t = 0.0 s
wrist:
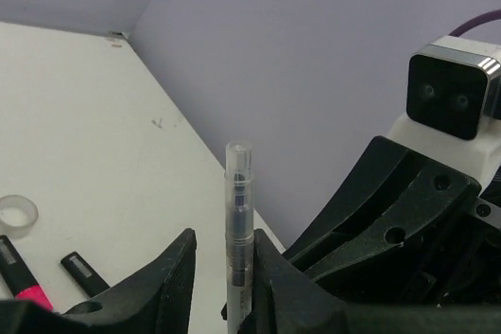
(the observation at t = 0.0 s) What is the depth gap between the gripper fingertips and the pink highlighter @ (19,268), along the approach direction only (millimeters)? 129 millimetres from the fingertips.
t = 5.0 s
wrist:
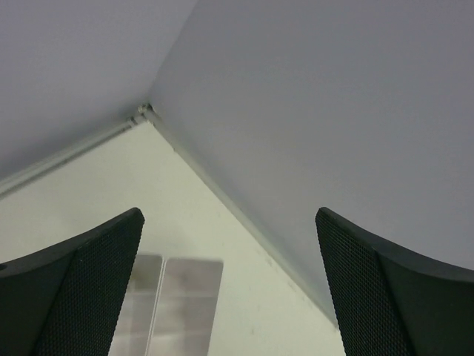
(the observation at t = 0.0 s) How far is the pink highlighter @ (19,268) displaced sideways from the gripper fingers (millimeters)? It comes to 234 millimetres to the left.
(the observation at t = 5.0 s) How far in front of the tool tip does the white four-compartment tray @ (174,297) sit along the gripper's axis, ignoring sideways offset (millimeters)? Something like 70 millimetres.
